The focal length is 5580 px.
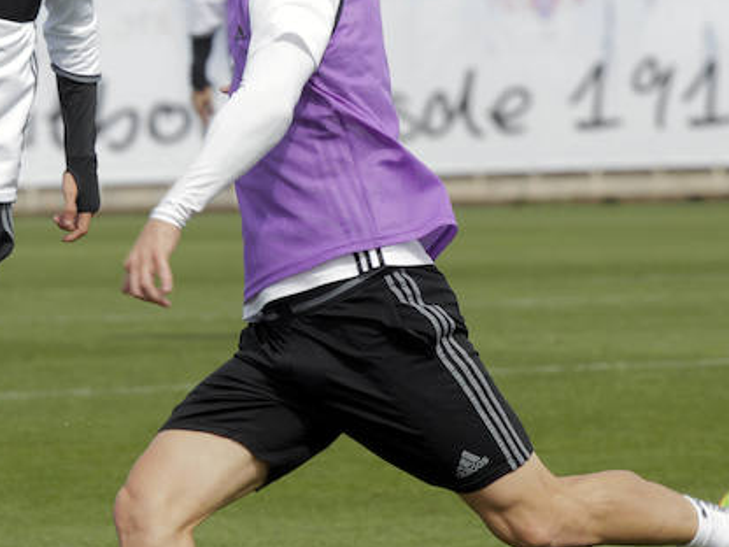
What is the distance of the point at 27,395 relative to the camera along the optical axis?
2614cm

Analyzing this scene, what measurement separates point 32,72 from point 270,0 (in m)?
4.02

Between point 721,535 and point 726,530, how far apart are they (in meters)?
0.03

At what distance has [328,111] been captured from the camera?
11.5m

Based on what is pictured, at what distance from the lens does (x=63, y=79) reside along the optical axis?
15.9 meters

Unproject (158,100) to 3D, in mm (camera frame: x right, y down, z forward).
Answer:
(-2598, -2178, 70400)

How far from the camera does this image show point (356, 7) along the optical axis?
11544mm

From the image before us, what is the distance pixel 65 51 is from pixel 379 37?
4225 mm

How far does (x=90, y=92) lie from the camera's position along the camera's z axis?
15.9 metres

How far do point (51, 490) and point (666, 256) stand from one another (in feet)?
88.6

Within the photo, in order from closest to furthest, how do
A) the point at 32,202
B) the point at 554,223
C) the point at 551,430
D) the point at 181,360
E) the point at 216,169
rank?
1. the point at 216,169
2. the point at 551,430
3. the point at 181,360
4. the point at 554,223
5. the point at 32,202

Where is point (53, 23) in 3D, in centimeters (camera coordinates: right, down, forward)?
(-88, -71, 1580)

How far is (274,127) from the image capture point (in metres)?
10.9

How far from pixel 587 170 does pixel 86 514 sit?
5376cm

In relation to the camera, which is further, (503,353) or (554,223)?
(554,223)

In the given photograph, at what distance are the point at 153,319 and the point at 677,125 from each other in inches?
1472

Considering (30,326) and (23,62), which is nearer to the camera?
(23,62)

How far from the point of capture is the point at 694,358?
2882 cm

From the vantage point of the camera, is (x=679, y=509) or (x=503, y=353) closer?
(x=679, y=509)

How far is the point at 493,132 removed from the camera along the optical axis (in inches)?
2820

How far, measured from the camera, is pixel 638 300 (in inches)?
1448

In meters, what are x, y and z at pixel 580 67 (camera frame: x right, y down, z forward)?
(2.78, -2.64, 71.71)

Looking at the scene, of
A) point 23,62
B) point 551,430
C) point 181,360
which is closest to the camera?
point 23,62
